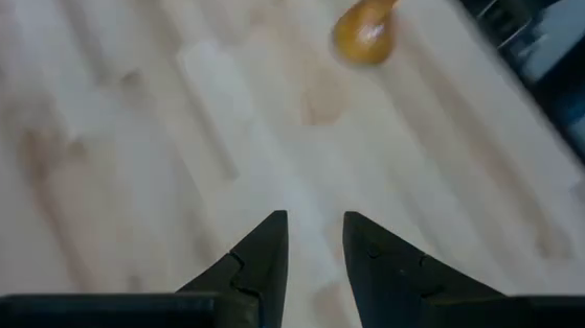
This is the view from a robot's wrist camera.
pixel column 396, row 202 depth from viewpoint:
13.3 inches
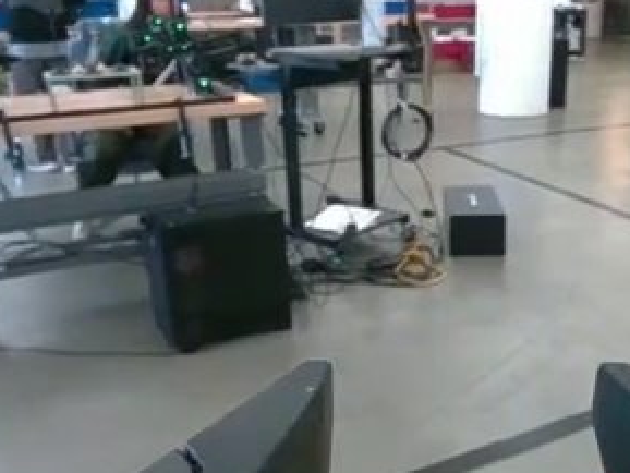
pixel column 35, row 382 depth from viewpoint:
101.5 inches
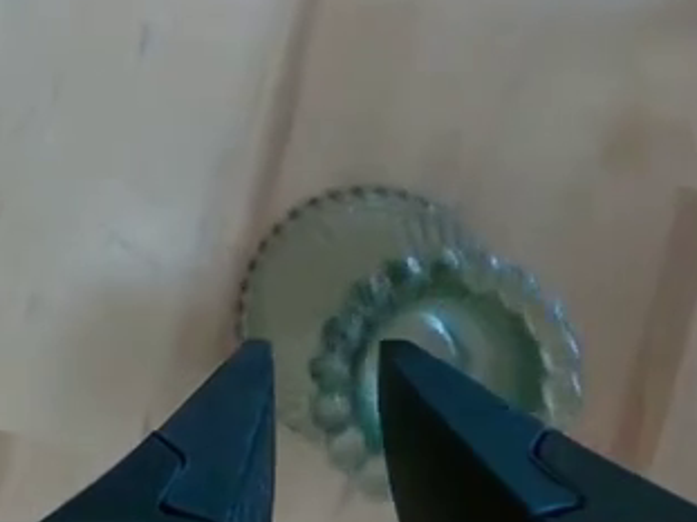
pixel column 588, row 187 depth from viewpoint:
7.9 inches
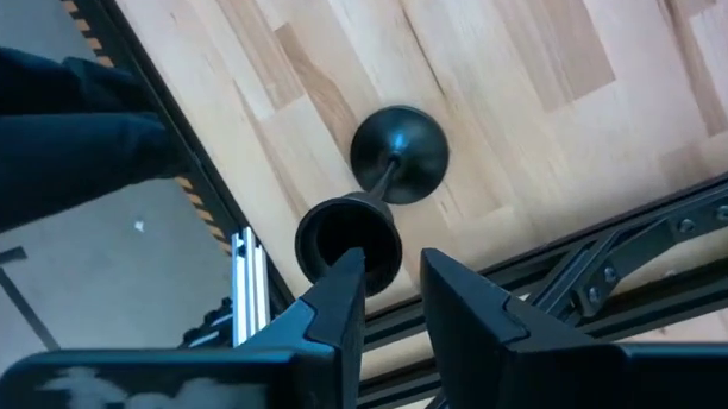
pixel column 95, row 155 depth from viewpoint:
24.2 inches
